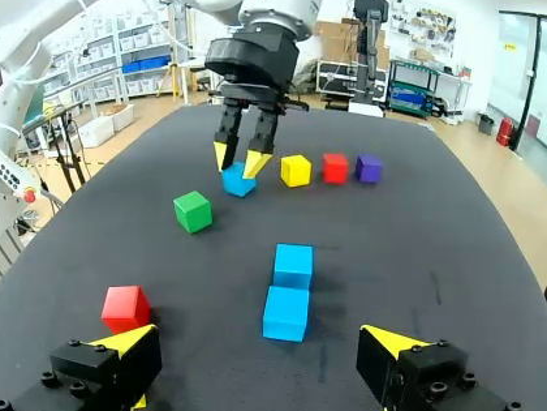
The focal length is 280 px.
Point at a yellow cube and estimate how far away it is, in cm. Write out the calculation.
Position in the image: (296, 170)
Endpoints: (296, 154), (296, 187)
Apparent span = 187 − 154 = 33 px
Real span ≈ 4.5 cm
Distance from the camera = focal length × real span / apparent span = 280 × 4.5 / 33 = 38.2 cm
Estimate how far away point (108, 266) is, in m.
0.250
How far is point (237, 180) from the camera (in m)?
0.330
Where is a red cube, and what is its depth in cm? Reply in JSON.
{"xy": [335, 167], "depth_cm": 35.6}
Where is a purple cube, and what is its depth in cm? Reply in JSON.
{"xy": [367, 167], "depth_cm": 35.9}
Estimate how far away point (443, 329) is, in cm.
19.7
